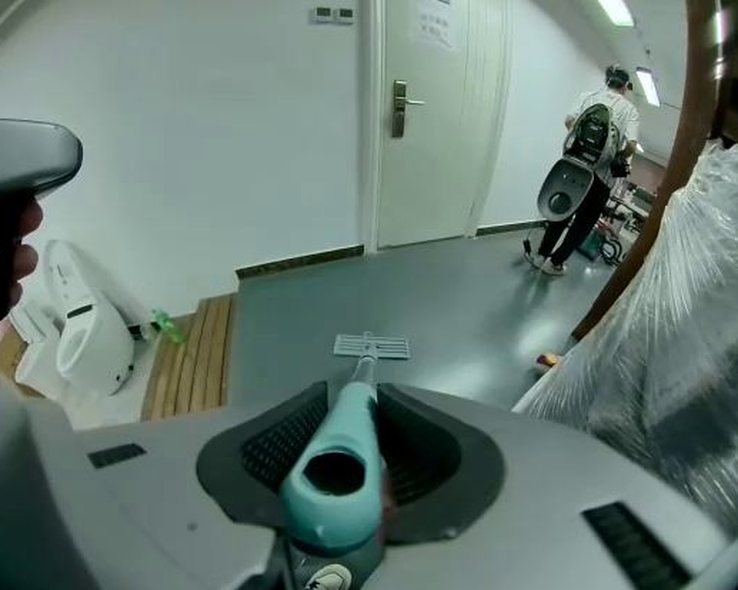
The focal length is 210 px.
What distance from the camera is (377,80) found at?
0.945 m

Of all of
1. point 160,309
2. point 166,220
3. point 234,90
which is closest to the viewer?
point 234,90

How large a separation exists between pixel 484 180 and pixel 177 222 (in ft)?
8.280

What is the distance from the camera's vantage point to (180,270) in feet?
4.180

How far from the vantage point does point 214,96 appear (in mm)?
710

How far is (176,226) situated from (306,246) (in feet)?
3.102

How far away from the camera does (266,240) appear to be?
1.418 metres

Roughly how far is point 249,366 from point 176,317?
1129 millimetres

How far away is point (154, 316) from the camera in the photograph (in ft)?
4.380

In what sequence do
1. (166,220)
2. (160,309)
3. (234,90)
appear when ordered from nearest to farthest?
(234,90) → (166,220) → (160,309)

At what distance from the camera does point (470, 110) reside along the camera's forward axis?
1269 millimetres

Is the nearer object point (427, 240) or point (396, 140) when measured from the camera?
point (396, 140)

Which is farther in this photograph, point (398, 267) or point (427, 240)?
point (427, 240)

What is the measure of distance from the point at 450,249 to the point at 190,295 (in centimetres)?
232.7

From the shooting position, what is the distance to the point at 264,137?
0.980 metres

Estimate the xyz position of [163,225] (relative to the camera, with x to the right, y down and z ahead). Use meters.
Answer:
(-1.357, -0.442, 1.024)

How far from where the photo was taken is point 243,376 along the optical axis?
1006mm

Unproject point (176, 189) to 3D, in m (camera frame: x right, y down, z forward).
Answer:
(-1.176, -0.632, 0.935)

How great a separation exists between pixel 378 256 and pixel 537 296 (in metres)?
1.379

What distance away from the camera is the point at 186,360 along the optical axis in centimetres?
112.7

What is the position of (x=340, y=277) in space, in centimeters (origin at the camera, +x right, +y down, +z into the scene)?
(-21.4, -12.8, 160.5)

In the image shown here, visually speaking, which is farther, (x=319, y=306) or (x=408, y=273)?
(x=408, y=273)

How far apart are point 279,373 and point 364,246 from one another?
3.884ft
